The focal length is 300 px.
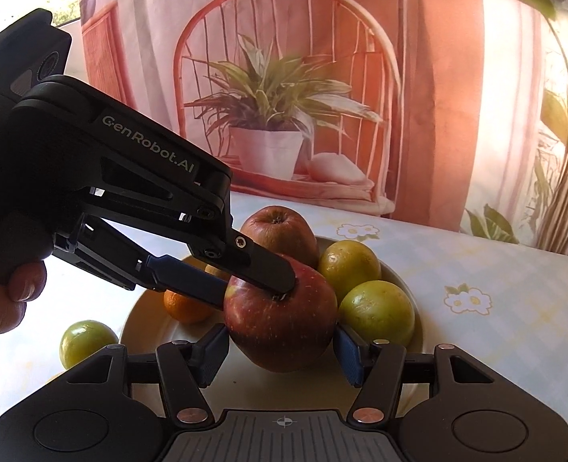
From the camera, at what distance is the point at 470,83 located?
0.298 metres

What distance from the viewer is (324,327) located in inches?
4.82

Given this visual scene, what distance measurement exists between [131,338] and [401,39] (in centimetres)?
42.9

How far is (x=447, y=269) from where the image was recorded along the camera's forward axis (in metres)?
0.244

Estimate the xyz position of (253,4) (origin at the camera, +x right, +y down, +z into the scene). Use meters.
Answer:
(-0.044, -0.345, 0.355)

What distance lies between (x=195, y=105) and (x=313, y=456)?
565 millimetres

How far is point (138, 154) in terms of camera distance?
0.078m

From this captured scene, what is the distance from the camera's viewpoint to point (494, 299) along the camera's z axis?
204 mm

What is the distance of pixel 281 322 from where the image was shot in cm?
11.7

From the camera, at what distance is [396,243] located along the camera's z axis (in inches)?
11.33

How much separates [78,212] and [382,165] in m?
0.396

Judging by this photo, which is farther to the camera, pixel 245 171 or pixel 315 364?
pixel 245 171

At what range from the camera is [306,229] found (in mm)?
213

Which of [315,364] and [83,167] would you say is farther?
[315,364]

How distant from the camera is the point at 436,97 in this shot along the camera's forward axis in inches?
13.02

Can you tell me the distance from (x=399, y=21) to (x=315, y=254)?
0.326m

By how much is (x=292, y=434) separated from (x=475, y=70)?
16.61 inches

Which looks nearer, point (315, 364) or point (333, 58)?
point (315, 364)

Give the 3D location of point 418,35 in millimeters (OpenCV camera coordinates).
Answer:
(170, -254, 294)

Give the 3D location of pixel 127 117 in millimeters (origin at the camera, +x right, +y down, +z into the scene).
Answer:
(-47, -36, 78)

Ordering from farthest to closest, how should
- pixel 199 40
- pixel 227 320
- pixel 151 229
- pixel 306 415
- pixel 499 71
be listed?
pixel 199 40 > pixel 499 71 > pixel 227 320 > pixel 151 229 > pixel 306 415

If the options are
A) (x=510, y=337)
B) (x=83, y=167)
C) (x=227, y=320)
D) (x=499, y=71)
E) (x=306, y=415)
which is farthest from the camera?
(x=499, y=71)

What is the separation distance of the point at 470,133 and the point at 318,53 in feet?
0.767
